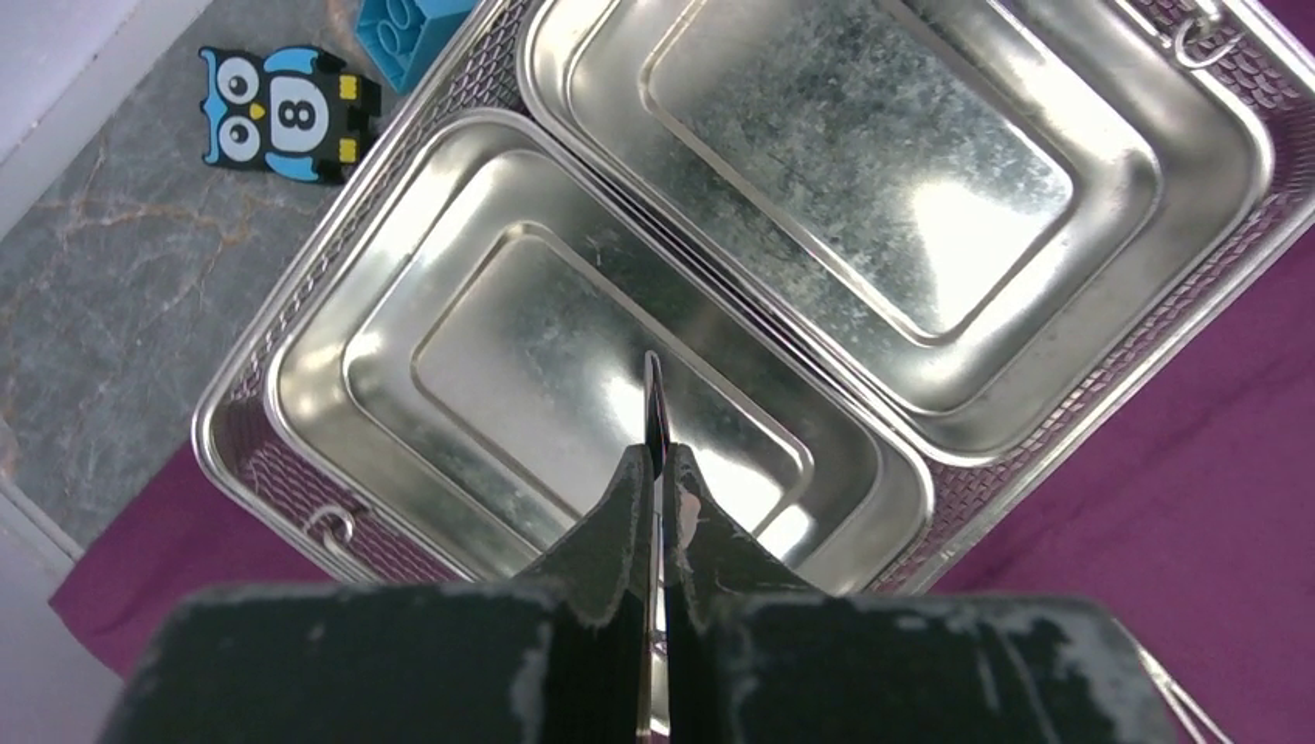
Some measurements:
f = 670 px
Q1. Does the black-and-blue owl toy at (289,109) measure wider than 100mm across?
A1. No.

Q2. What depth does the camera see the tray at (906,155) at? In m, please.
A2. 0.271m.

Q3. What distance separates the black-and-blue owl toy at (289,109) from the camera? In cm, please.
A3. 27.4cm.

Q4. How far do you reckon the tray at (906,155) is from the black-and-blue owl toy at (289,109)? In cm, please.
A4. 25.4cm.

